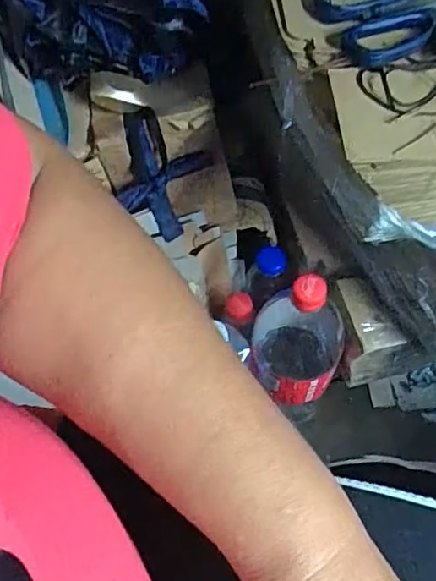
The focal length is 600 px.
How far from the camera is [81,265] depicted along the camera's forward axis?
22.8 centimetres

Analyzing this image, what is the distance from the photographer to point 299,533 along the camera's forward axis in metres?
0.21

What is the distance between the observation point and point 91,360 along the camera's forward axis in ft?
0.76

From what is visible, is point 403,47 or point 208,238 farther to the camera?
point 208,238

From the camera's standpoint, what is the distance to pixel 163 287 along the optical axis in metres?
0.24

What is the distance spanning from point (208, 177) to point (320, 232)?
0.14 metres

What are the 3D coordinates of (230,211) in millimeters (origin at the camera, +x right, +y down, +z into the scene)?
(13, -82, 628)

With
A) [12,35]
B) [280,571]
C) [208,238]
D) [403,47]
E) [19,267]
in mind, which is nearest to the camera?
[280,571]

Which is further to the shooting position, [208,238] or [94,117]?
[208,238]

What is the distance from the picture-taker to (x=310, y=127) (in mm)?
422

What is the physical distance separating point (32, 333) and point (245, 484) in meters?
0.10

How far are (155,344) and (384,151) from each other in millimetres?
226

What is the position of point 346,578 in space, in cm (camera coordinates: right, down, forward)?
(4.6, 10.2, 20.6)

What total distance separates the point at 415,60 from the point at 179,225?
28.4 cm

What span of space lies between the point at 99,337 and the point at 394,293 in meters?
0.42

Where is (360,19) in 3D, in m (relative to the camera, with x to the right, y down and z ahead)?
(0.100, -0.191, 0.422)

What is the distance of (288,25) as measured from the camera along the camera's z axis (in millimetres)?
423

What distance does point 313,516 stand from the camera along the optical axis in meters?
0.21

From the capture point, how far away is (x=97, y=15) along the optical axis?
0.50m

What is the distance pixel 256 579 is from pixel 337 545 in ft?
0.10

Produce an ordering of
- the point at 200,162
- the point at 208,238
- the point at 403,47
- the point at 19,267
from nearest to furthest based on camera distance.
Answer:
the point at 19,267
the point at 403,47
the point at 200,162
the point at 208,238

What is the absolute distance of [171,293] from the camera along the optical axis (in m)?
0.24

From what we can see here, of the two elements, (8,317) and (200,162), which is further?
(200,162)
